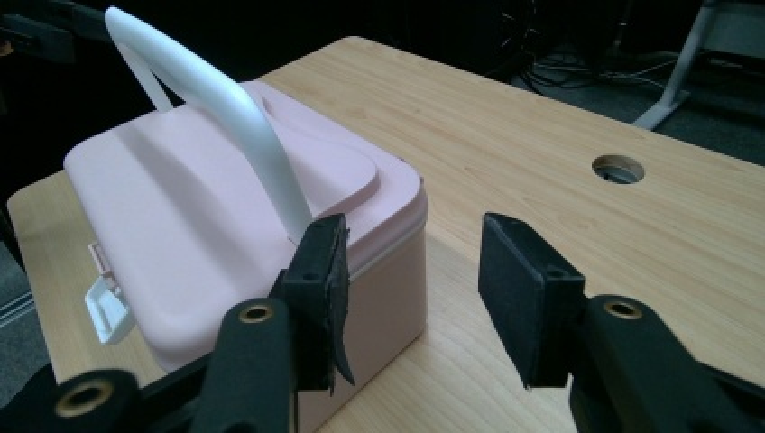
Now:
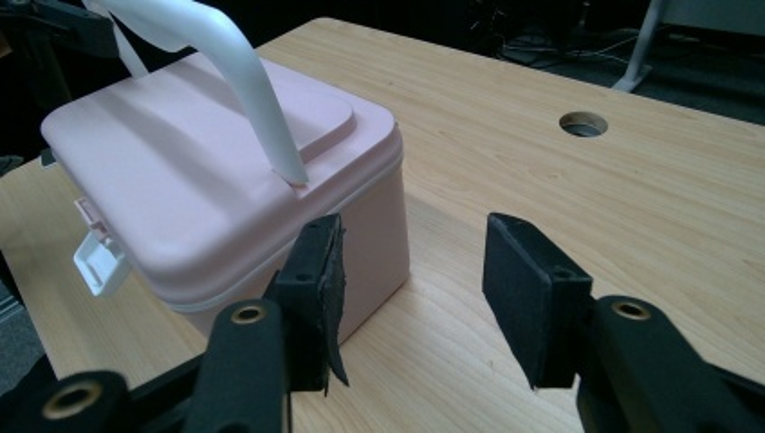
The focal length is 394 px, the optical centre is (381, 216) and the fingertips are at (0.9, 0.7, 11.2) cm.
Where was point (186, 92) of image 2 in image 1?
[209, 135]
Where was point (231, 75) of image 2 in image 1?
[247, 149]
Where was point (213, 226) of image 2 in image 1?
[222, 298]
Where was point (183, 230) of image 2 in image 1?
[190, 300]
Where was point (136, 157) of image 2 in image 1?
[151, 207]
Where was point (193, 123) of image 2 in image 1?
[213, 172]
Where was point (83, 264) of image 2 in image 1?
[94, 305]
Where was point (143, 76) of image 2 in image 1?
[167, 111]
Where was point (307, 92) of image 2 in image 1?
[330, 143]
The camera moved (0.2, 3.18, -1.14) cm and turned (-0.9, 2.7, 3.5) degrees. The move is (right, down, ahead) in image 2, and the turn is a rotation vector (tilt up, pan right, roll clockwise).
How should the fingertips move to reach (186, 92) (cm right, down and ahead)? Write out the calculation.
Match in image 1: (209, 135)
Lens distortion: small
With the camera's turn undone = (209, 135) rotated by (0.9, -2.7, -3.5) degrees = (181, 138)
Parallax in y = 138 - 92 = 46 px
Pixels from centre = 138 - 216 = -78 px
Depth = (focal length · move down - pixels from centre · move ahead) / parallax = (394 · 3.18 - (-78) · (-1.14)) / 46 = (1252.92 - 88.92) / 46 = 1164 / 46 = 25.3 cm
Right of the camera = (x - centre x) · depth / focal length = (186 - 381) · 25.3 / 394 = -12.5 cm
Down from the camera = (y - centre y) · depth / focal length = (92 - 216) · 25.3 / 394 = -8.0 cm
From the fingertips = (right, down, depth) - fingertips = (-12.5, -8.0, 25.3) - (0.9, 0.7, 11.2) = (-13.4, -8.7, 14.1) cm
Is that point where the fingertips would close? no
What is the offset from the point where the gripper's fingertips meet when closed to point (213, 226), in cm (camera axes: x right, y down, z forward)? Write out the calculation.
Match in image 1: (222, 298)
Lens distortion: small
With the camera's turn undone = (222, 298) rotated by (0.9, -2.7, -3.5) degrees = (206, 303)
Parallax in y = 303 - 226 = 77 px
Pixels from centre = 303 - 216 = 87 px
Depth = (focal length · move down - pixels from centre · move ahead) / parallax = (394 · 3.18 - 87 · (-1.14)) / 77 = (1252.92 - (-99.18)) / 77 = 1352.1 / 77 = 17.6 cm
Right of the camera = (x - centre x) · depth / focal length = (213 - 381) · 17.6 / 394 = -7.5 cm
Down from the camera = (y - centre y) · depth / focal length = (226 - 216) · 17.6 / 394 = 0.4 cm
From the fingertips = (right, down, depth) - fingertips = (-7.5, 0.4, 17.6) - (0.9, 0.7, 11.2) = (-8.4, -0.3, 6.4) cm
Is that point where the fingertips would close? no
